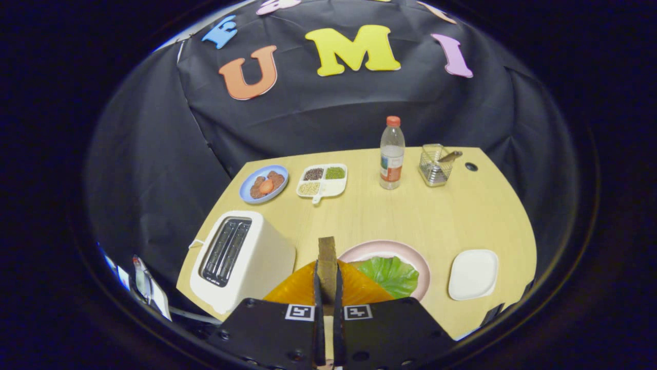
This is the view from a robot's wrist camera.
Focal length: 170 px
**For the log: distance between the pink plate at (383, 249) and the toaster at (240, 257)? In cm, please.**
Somewhere around 26.9 centimeters.

**Tell me how far into the scene the crinkled green leafy greens at (390, 275) sits, measured from the camera. In cm, please.**
Estimated at 25.5 centimeters.

**Checking: how far is point (427, 124) from the crinkled green leafy greens at (390, 275)? In cm, please.**
74.0 centimeters

**From where this photo was taken, how far away is the pink plate at (383, 249)? In cm, please.**
Roughly 31.3 centimeters from the viewpoint.

**Range to the toaster at (240, 257)? In cm, please.**
Approximately 18.5 centimeters.

**Could you tell me how far apart point (384, 259) and point (279, 114) really are? In cm, please.**
That's roughly 74.9 centimeters.

**camera to point (384, 259) distance pls
In cm, please.**
About 28.7 centimeters.

